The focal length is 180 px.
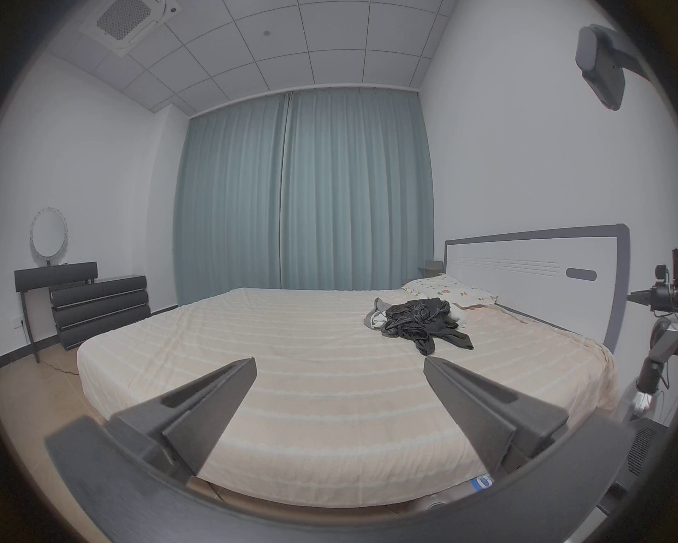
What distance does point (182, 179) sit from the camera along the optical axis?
75.45 inches

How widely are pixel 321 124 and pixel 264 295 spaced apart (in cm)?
200.8

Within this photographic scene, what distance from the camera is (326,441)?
10.09 inches

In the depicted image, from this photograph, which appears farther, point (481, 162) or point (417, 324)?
point (481, 162)

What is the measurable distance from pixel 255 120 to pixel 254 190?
1.014 m

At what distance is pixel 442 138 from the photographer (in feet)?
4.738

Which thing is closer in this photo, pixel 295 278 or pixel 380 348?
pixel 380 348

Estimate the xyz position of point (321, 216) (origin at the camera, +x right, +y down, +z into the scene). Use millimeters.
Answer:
(-167, -588, 1915)

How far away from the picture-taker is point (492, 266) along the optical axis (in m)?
0.963

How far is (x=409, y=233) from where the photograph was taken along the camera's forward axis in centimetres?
191.3

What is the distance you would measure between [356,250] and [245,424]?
1.784 m

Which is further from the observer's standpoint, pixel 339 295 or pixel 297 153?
pixel 297 153

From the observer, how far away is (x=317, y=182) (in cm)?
188.0

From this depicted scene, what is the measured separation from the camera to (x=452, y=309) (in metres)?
0.736

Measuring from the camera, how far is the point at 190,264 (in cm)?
203.1

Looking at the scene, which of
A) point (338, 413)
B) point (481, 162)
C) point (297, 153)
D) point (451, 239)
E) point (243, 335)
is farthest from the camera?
point (297, 153)

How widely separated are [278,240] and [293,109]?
1.679 m

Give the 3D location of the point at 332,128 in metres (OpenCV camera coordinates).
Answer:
(-0.062, -1.656, 1.809)

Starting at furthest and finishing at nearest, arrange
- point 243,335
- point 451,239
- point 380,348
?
point 451,239 → point 243,335 → point 380,348

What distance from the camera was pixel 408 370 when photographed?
0.463 m

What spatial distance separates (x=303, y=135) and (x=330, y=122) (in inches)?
14.16

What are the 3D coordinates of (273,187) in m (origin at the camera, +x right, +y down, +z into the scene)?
(-0.720, -0.937, 1.897)

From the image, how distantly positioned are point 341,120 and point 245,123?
1.242m
